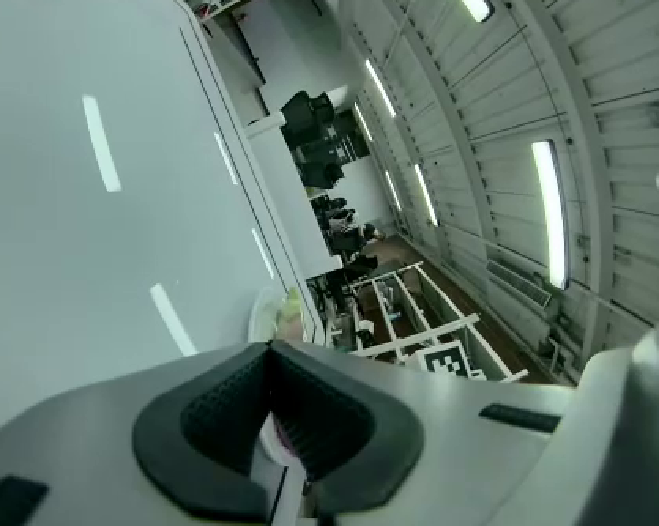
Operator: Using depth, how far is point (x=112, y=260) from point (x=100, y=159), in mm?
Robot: 61 mm
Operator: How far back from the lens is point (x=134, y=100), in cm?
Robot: 11.5 cm
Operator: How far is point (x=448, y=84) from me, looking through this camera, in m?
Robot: 2.372 m
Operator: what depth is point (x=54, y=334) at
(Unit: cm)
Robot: 5.3 cm
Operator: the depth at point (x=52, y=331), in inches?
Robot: 2.1 in
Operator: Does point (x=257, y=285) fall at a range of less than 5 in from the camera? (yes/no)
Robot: no
